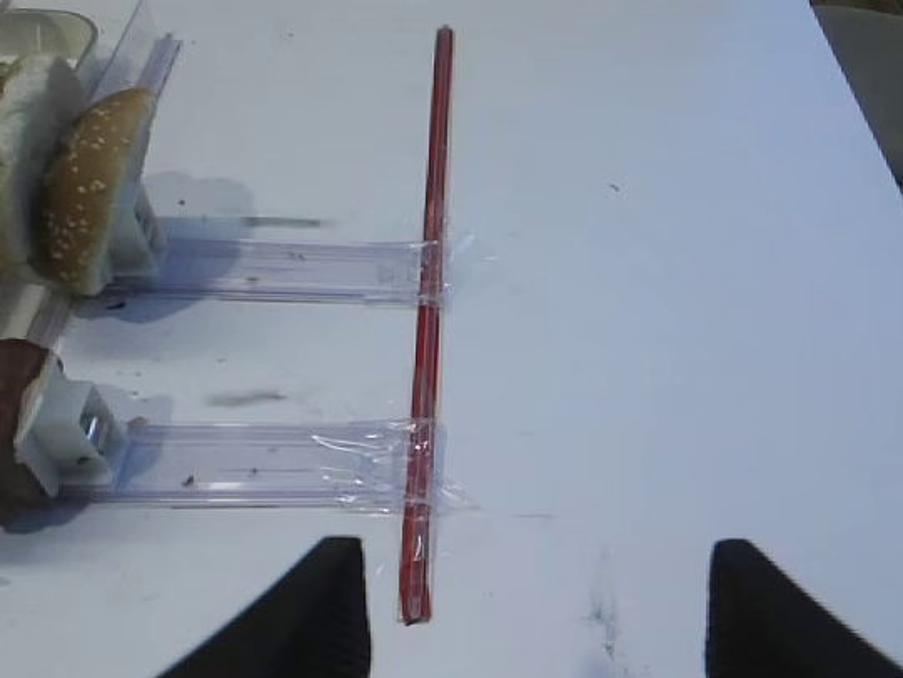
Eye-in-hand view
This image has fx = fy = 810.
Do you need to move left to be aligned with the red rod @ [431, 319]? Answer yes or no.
yes
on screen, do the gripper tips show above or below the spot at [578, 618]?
above
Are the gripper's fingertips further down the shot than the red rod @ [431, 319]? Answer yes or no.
yes
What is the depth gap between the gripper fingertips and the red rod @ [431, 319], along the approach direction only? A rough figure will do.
24 cm
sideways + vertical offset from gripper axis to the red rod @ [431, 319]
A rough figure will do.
left: 5 cm and down: 4 cm
